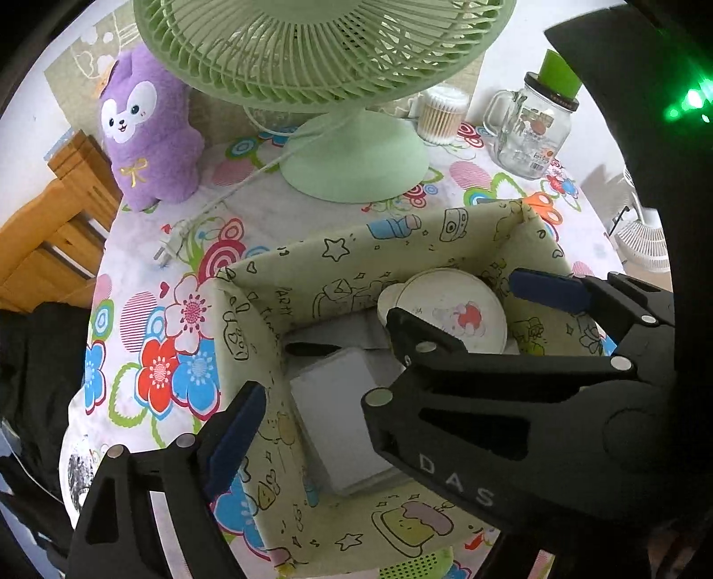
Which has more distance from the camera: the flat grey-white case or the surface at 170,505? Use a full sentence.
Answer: Looking at the surface at 170,505 and the flat grey-white case, the one further back is the flat grey-white case.
